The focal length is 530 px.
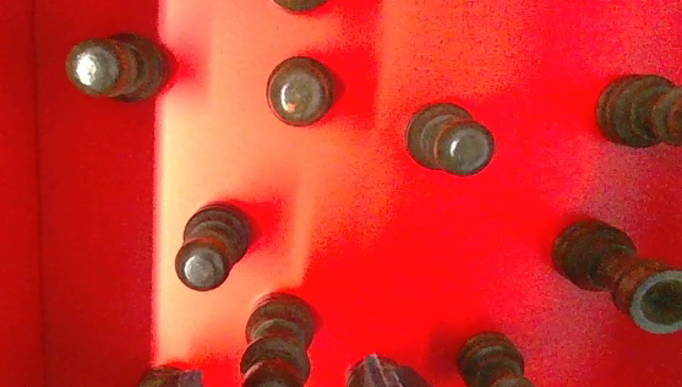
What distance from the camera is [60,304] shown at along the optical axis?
0.131 metres

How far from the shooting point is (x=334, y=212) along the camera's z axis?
131mm

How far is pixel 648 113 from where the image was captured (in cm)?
11.6

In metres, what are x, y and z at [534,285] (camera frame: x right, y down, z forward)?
(0.049, 0.024, 0.139)

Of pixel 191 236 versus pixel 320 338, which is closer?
pixel 191 236

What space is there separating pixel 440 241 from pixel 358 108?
0.039 meters

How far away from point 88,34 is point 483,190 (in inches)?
3.97

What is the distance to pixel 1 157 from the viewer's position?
4.25 inches

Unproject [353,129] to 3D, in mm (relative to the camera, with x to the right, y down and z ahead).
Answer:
(2, -15, 127)

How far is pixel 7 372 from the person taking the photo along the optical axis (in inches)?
4.61

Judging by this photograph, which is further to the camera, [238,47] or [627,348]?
[627,348]

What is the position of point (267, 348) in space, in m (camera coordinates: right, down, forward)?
(-0.016, 0.034, 0.114)

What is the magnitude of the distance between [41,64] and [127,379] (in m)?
0.085

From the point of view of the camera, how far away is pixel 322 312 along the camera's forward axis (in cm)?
13.7

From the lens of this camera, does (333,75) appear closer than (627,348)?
Yes

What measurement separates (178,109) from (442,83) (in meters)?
0.062

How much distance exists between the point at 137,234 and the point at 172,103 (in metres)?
0.034

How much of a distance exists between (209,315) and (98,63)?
70mm

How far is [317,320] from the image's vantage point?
0.449 ft

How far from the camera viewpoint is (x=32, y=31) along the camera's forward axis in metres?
0.115

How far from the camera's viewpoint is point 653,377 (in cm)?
14.6
